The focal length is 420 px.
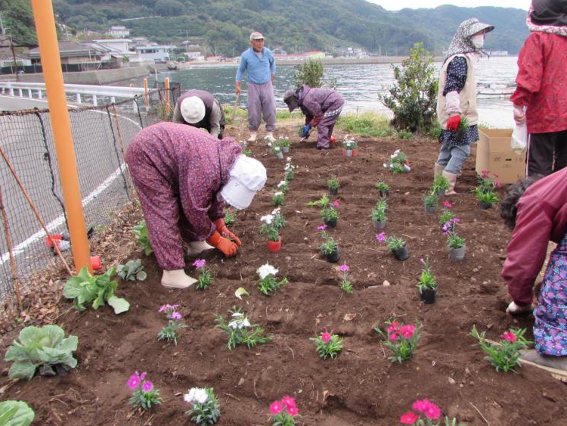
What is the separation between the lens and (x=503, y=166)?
4983 millimetres

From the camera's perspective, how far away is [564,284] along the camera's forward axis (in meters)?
2.16

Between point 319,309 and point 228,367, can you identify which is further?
point 319,309

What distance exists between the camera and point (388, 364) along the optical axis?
7.90ft

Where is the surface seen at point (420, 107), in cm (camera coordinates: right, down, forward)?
(286, -220, 870)

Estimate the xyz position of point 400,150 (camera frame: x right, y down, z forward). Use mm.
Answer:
(2073, -1117, 7421)

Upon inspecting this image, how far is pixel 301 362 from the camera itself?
2.50m

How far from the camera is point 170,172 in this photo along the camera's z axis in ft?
10.4

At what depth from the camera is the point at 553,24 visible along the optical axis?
360 cm

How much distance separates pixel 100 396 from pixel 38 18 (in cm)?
245

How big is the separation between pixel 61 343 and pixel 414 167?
509 cm

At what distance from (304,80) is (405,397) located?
11252 millimetres

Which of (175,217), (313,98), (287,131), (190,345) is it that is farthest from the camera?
(287,131)

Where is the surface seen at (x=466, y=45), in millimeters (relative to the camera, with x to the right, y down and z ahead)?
(1968, -1794, 4448)

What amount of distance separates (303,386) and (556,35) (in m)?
3.59

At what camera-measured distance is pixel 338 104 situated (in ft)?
25.0

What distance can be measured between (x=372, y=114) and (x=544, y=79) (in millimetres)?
8023

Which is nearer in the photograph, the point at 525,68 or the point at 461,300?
the point at 461,300

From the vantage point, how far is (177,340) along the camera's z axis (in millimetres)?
2761

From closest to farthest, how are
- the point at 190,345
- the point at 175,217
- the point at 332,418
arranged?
the point at 332,418 < the point at 190,345 < the point at 175,217

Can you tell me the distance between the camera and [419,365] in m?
2.38

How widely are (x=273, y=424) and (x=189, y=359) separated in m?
0.77

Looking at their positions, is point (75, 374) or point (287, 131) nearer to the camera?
point (75, 374)
